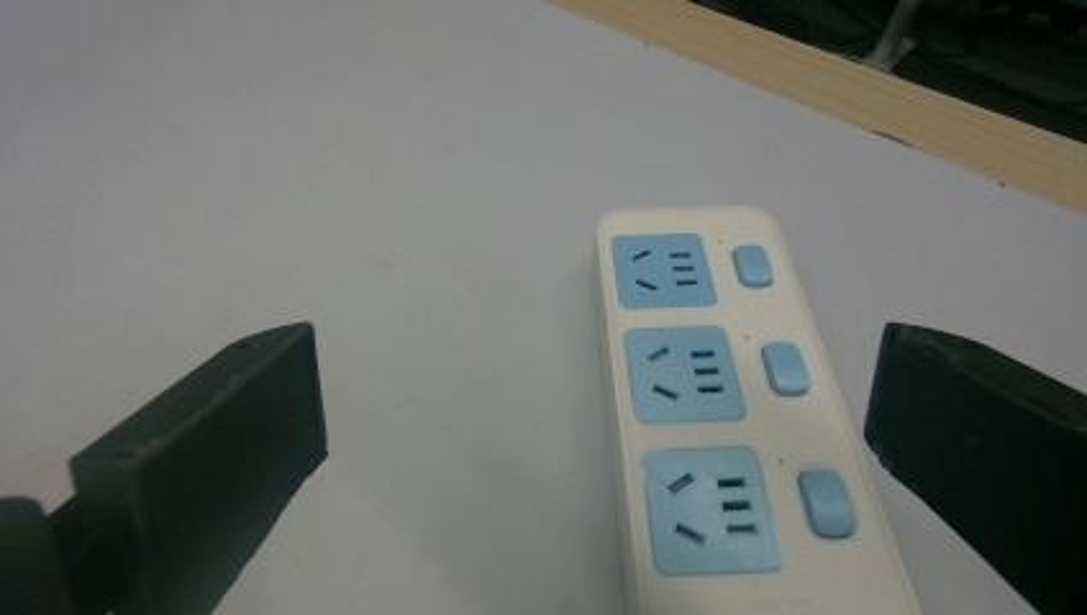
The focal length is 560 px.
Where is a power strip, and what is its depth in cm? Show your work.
Position in the image: (716, 411)
Opposite edges: (610, 428), (842, 405)
Size in pixels = sqrt((842 - 610)^2 + (428 - 405)^2) = 233 px
Actual size: about 7.2 cm
Distance = focal length * actual size / size in pixels = 560 * 7.2 / 233 = 17.3 cm
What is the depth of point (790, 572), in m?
0.144
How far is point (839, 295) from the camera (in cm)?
23.1
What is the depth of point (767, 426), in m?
0.167
